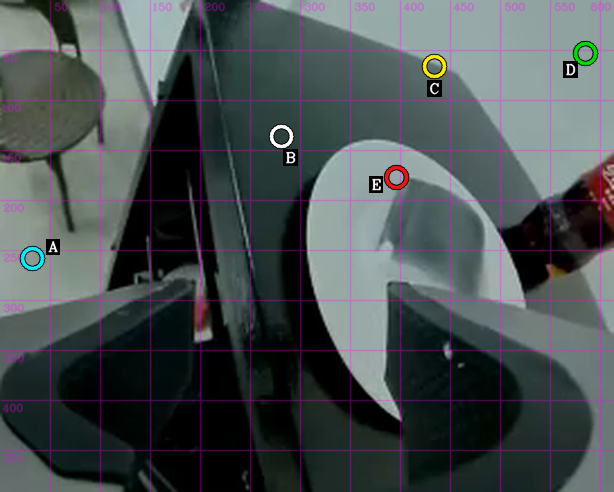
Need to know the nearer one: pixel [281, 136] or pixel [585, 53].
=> Pixel [281, 136]
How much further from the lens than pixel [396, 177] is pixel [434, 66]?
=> 16.1 cm
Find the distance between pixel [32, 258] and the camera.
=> 89.8 cm
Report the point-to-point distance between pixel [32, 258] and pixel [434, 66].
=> 116.3 cm
